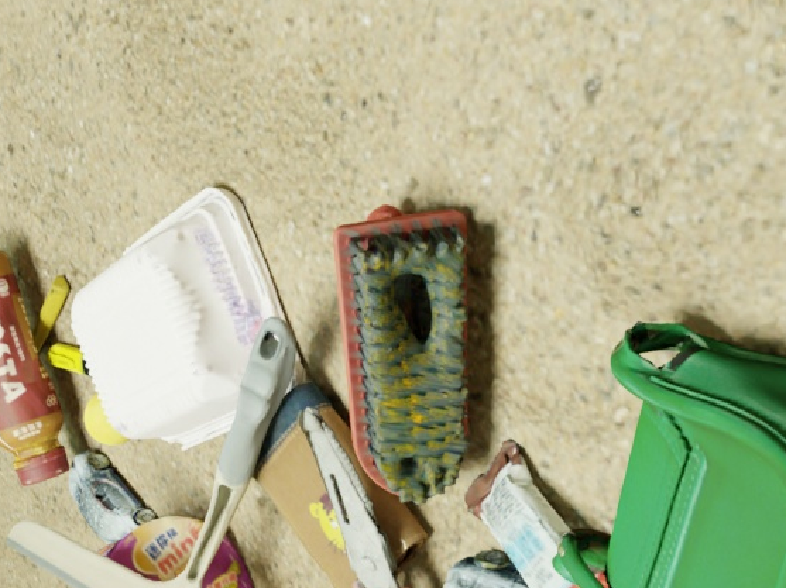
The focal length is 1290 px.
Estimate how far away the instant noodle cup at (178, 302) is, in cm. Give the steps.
Edges: (148, 230), (226, 432)
Physical span across the view ≈ 13.5 cm
Apparent span = √((226 − 148)² + (432 − 230)²) = 217 px
Depth = focal length × physical span / apparent span = 1290 × 13.5 / 217 = 80.3 cm
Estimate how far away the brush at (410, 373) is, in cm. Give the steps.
Edges: (401, 213), (401, 499)
Physical span across the view ≈ 14.1 cm
Apparent span = 499 − 213 = 286 px
Depth = focal length × physical span / apparent span = 1290 × 14.1 / 286 = 63.6 cm
